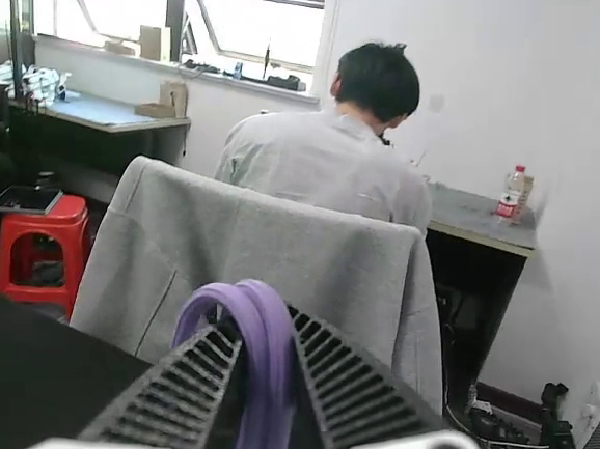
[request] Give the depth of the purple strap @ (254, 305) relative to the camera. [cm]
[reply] 12.0
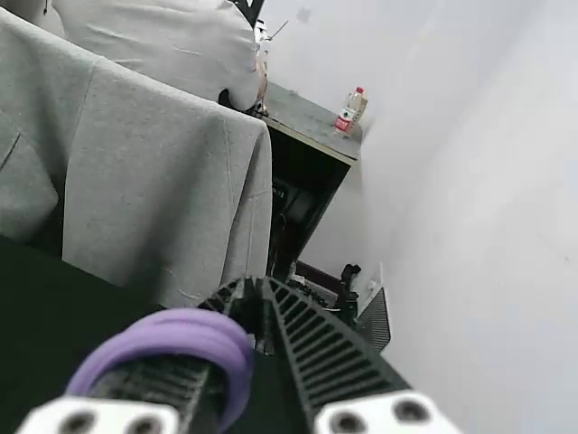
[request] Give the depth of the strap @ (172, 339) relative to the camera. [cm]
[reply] 9.1
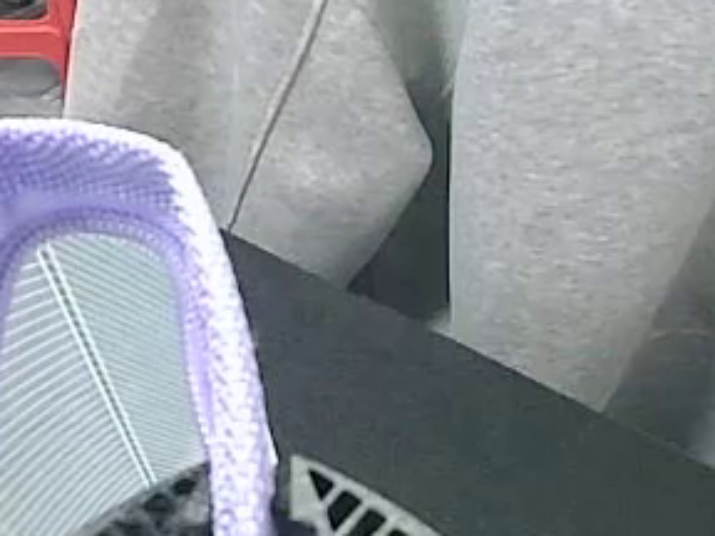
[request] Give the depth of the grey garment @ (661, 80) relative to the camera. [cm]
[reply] 52.2
